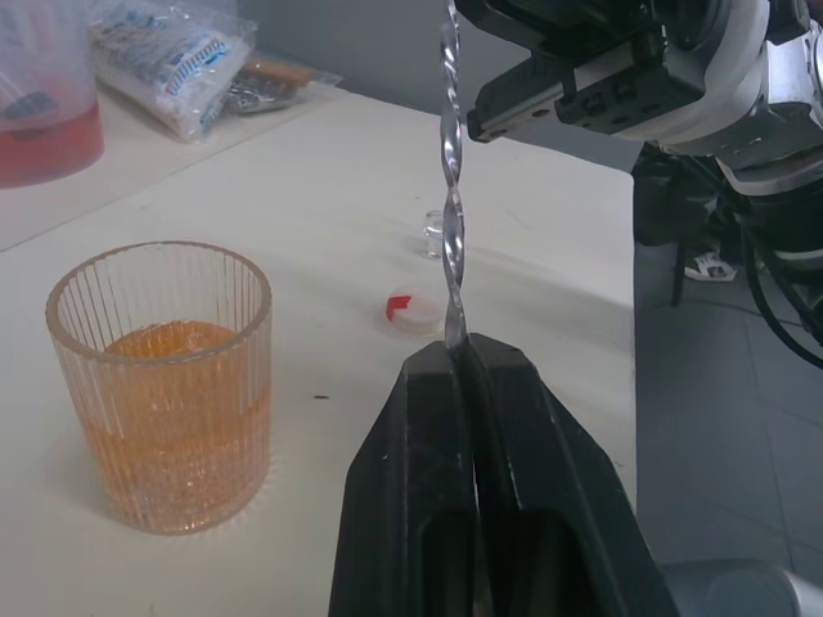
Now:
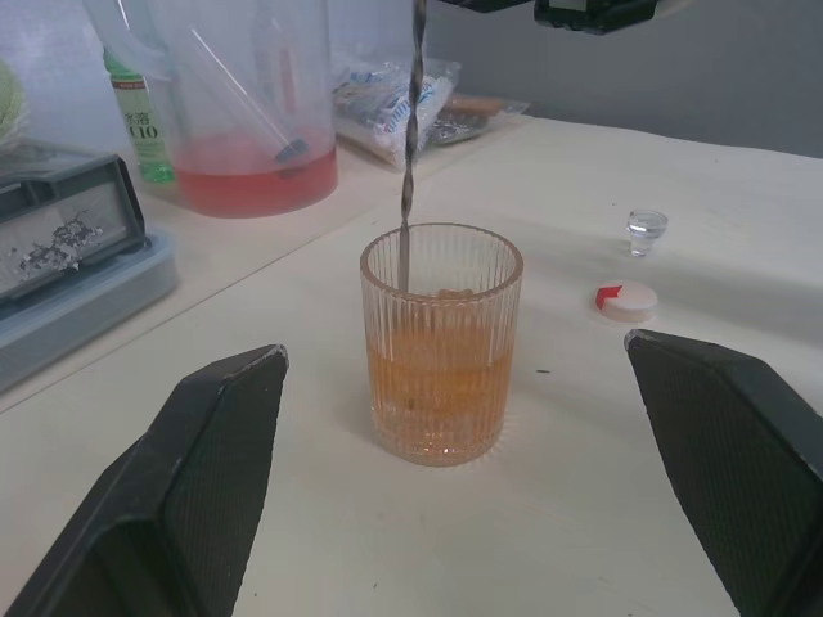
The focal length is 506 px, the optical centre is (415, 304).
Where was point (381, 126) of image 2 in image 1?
[162, 85]
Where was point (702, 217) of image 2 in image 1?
[497, 218]
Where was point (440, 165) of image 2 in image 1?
[238, 138]
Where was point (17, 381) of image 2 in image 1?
out of view
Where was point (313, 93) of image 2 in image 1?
[56, 34]
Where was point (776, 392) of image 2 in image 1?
on the gripper
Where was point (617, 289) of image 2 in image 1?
[407, 300]
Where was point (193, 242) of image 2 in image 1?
out of view
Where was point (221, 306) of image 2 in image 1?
out of view
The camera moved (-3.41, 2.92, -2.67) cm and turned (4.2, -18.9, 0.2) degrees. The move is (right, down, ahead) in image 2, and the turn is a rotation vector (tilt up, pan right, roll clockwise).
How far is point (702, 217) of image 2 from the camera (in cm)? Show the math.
In image 1: (497, 218)
Lens distortion: small
Corrected for the turn = (497, 218) rotated by (-4.2, 18.9, -0.2) degrees = (683, 248)
Parallax in y = 248 - 217 = 31 px
Pixels from centre = 248 - 304 = -56 px
Depth = (focal length * move down - pixels from centre * move ahead) / parallax = (506 * 2.92 - (-56) * (-2.67)) / 31 = (1477.52 - 149.52) / 31 = 1328 / 31 = 42.8 cm
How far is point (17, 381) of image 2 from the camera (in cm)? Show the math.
In image 1: out of view, so can't triangulate
Depth: about 27.9 cm
